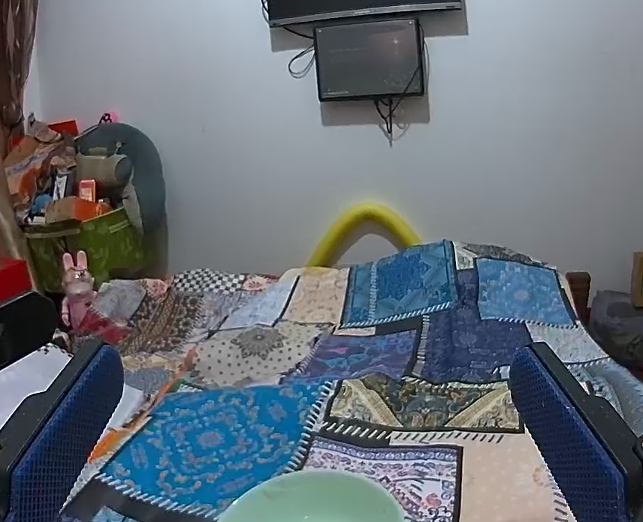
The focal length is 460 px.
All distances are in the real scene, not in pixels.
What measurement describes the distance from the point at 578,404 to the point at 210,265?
6.718 ft

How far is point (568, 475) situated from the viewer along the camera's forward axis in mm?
91

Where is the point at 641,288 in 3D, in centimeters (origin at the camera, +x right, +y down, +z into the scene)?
(112.7, 12.3, 135.7)

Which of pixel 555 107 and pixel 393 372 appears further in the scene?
pixel 555 107

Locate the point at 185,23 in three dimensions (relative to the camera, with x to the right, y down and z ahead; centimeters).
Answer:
(-58.0, -100.2, 173.6)

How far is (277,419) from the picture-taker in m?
0.575

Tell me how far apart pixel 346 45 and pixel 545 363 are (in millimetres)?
1653

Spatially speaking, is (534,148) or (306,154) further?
(306,154)

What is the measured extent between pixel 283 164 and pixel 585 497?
1.820 meters

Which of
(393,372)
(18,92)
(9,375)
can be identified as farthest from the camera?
(18,92)

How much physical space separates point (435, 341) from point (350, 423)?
1.040ft

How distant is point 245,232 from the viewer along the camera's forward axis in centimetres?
196.6

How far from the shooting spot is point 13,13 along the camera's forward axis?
5.487ft

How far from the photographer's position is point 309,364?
0.785 metres

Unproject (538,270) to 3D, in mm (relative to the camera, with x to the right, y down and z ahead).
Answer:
(477, 29, 944)

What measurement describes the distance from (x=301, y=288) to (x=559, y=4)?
1391 mm

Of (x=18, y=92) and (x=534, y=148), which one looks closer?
(x=534, y=148)

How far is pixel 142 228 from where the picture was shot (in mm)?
1841

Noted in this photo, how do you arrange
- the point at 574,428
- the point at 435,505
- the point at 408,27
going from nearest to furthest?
the point at 574,428
the point at 435,505
the point at 408,27

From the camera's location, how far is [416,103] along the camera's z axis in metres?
1.632

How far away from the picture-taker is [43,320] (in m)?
0.135

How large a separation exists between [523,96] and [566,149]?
0.851 ft

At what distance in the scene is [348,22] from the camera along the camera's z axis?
153.0 centimetres
